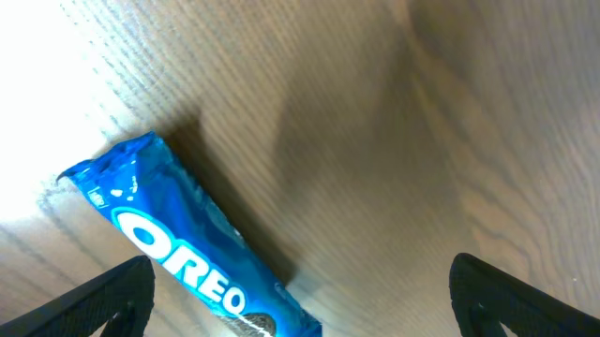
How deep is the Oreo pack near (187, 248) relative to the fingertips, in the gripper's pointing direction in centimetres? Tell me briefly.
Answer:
5.1 centimeters.
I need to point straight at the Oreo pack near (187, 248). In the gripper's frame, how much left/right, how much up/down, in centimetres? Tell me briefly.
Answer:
Shift 5.6 centimeters to the left and 3.0 centimeters down.
